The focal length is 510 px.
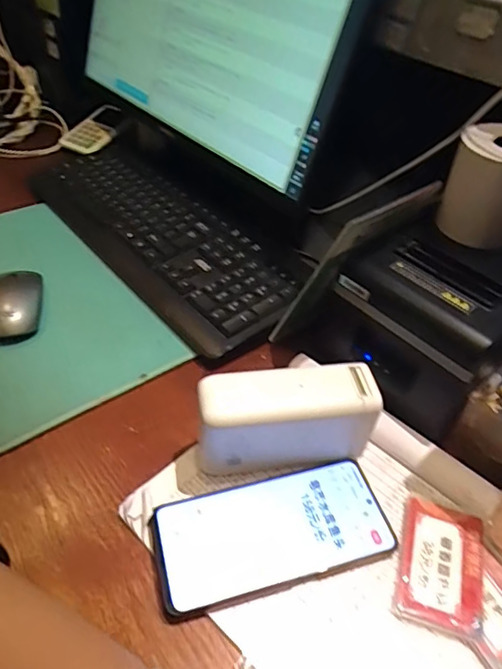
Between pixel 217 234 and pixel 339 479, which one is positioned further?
pixel 217 234

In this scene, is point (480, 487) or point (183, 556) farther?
point (480, 487)

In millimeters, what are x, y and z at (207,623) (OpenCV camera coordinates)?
(-28, 185, 324)

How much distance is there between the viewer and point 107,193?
0.677m

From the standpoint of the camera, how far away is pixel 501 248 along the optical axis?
0.434 m

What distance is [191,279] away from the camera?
1.807 feet

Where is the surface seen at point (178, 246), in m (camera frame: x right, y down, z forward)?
(-0.086, -0.104, 0.602)

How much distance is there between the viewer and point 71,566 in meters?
0.345

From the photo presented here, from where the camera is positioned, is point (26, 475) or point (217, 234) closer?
point (26, 475)

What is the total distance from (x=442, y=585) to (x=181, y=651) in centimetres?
17.8

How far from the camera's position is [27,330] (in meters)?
0.498

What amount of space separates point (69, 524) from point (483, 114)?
449mm

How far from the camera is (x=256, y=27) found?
1.758 feet

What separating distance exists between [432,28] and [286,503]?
418 mm

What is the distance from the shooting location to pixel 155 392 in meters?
0.463

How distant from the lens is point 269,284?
1.783 ft

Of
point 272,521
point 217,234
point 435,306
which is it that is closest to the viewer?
point 272,521

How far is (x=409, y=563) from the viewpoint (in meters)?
0.352

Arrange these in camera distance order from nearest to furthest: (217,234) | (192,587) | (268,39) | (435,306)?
(192,587), (435,306), (268,39), (217,234)

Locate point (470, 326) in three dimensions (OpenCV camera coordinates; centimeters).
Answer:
(16.7, -0.6, 38.4)

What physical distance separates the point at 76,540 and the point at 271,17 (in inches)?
20.30

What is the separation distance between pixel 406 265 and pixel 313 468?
184 millimetres

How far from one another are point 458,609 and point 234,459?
7.01 inches
